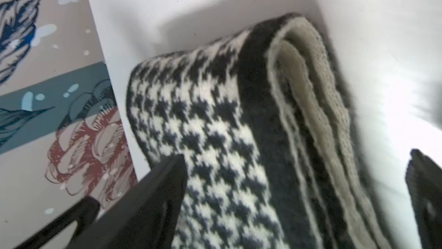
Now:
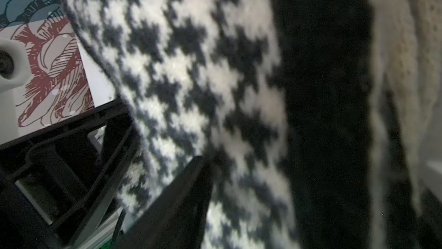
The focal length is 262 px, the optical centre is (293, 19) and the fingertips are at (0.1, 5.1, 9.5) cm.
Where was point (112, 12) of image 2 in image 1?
[171, 125]
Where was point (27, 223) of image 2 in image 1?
out of view
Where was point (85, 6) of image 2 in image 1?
[150, 119]
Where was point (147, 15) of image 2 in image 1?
[192, 128]
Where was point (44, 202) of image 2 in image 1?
out of view
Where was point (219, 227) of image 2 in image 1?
out of view
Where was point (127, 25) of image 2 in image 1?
[180, 133]
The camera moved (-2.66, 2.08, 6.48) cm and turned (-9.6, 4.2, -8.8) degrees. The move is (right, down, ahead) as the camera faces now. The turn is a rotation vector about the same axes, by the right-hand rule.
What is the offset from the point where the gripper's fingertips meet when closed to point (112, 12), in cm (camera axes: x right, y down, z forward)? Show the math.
Same point in image 1: (171, 125)
Lens distortion: small, but non-square pixels can throw off triangulation
Depth by eye: about 10.5 cm
Right of the camera = (x - centre x) * depth / focal length = (112 - 293) * 10.5 / 262 = -7.3 cm
Down from the camera = (y - centre y) * depth / focal length = (12 - 19) * 10.5 / 262 = -0.3 cm
From the fingertips = (right, down, depth) - fingertips = (-7.3, -0.3, 10.5) - (0.1, 5.1, 9.5) = (-7.4, -5.4, 1.0) cm
Between the fingers? no
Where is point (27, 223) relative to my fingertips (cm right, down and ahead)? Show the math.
Same point in image 1: out of view, so can't triangulate
Depth by eye: about 11.8 cm
Right of the camera: about -12.0 cm
Down from the camera: about 8.6 cm
From the fingertips = (right, down, depth) - fingertips = (-12.0, 8.6, 11.8) - (0.1, 5.1, 9.5) = (-12.1, 3.5, 2.3) cm
Between the fingers? no
